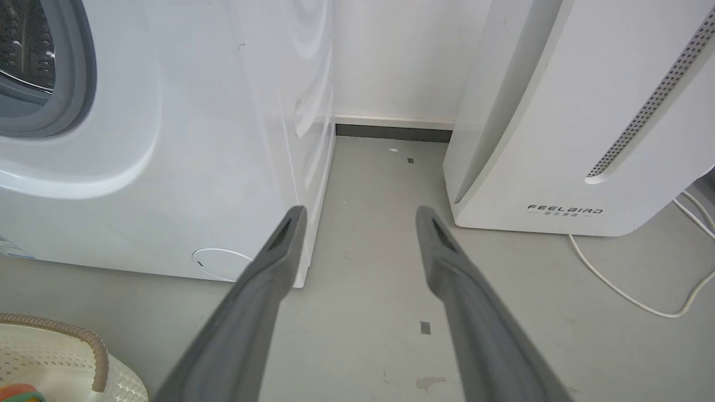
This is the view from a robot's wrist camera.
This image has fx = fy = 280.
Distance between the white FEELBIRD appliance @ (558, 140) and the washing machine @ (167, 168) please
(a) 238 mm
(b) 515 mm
b
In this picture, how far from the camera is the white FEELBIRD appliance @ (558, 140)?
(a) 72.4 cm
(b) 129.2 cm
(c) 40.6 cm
c
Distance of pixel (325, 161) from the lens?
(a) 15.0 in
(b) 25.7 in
b
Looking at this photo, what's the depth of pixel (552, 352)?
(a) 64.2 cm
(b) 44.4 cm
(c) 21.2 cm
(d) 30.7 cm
b
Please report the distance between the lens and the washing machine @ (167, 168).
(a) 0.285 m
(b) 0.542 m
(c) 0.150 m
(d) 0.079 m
a
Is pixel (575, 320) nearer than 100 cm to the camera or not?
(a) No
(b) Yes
b
